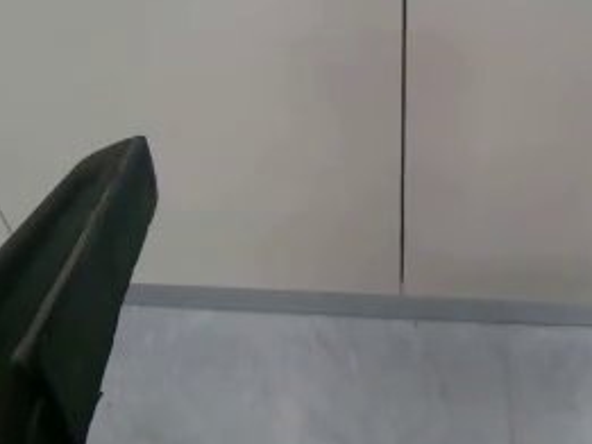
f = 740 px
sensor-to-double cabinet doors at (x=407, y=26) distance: 20.2in.
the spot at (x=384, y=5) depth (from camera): 19.9in.
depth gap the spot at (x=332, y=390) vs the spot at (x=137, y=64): 8.8in.
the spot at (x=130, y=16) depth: 21.5in.
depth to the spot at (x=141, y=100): 23.7in.
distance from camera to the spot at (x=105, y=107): 24.1in.
